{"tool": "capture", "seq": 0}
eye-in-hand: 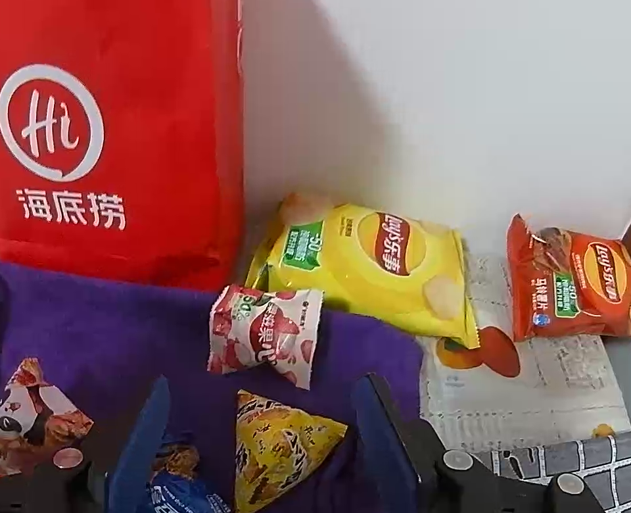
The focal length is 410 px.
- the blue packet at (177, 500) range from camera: 0.180 meters
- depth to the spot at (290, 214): 0.334 meters
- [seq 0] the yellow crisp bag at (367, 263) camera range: 0.310 meters
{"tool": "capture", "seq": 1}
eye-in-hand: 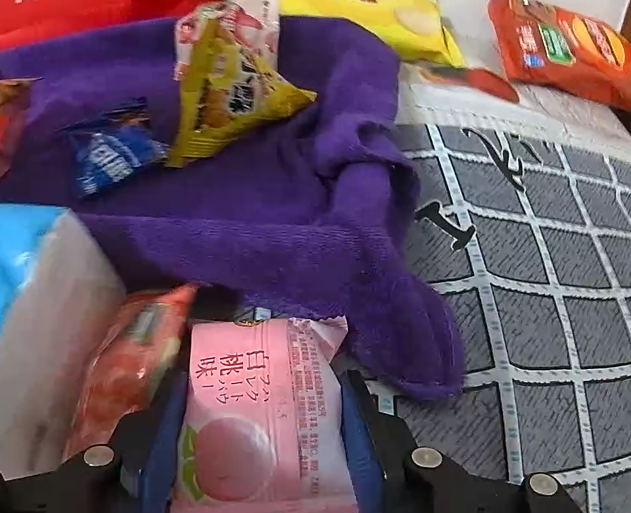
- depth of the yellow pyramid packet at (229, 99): 0.174 meters
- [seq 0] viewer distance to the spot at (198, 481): 0.196 meters
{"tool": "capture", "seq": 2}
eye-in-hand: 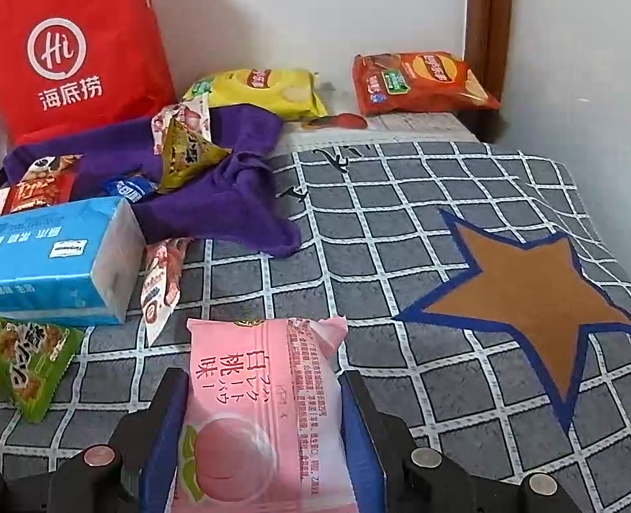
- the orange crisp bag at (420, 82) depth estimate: 0.498 meters
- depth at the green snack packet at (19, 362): 0.196 meters
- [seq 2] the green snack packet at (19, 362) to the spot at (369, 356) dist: 0.216 meters
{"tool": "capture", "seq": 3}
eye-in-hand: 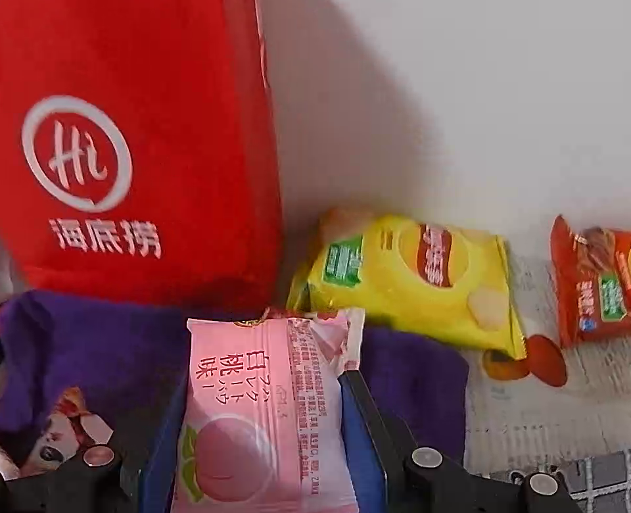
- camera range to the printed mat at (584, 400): 0.262 meters
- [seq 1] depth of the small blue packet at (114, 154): 0.170 meters
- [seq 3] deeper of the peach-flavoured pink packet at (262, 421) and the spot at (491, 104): the spot at (491, 104)
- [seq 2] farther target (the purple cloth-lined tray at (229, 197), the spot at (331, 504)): the purple cloth-lined tray at (229, 197)
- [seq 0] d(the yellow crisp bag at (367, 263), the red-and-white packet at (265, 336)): 0.101 meters
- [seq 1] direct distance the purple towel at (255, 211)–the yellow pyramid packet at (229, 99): 0.056 meters
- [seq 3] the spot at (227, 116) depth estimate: 0.190 meters
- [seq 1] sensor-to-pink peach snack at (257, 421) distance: 0.098 meters
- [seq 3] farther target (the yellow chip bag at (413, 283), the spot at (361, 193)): the spot at (361, 193)
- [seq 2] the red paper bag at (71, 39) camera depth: 0.372 meters
